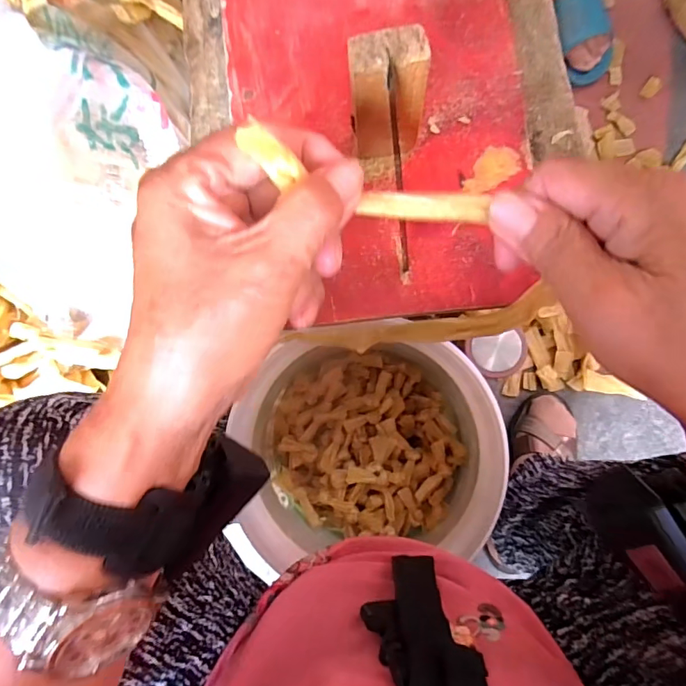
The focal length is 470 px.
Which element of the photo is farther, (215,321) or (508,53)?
(508,53)

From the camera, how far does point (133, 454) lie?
16.1 centimetres

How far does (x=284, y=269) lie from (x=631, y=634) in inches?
11.63

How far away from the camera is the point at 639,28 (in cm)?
76.5

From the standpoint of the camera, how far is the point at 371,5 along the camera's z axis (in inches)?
11.17

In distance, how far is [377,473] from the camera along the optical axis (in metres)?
0.548

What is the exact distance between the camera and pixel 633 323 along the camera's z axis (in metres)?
0.157

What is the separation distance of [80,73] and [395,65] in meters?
0.475

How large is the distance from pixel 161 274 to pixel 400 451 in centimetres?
46.5

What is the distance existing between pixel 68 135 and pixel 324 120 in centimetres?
36.4

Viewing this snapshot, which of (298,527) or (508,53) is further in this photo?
(298,527)

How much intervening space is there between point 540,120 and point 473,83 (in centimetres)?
4.6

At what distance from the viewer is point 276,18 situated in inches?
11.32

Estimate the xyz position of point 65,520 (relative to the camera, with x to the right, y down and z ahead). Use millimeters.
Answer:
(-96, 61, 164)

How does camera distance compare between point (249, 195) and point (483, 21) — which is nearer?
point (249, 195)

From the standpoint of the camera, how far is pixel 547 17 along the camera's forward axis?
29.1 centimetres

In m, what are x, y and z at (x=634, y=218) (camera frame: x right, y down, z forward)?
(0.096, -0.041, 0.156)

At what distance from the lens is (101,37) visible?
610 mm

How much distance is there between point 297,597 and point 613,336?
0.898 feet

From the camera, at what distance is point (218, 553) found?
339mm

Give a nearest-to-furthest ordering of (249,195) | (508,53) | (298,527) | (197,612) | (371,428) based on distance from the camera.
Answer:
1. (249,195)
2. (508,53)
3. (197,612)
4. (298,527)
5. (371,428)

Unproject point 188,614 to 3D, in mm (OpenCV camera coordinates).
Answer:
(-98, 171, 298)

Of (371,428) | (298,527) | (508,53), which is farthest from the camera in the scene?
(371,428)
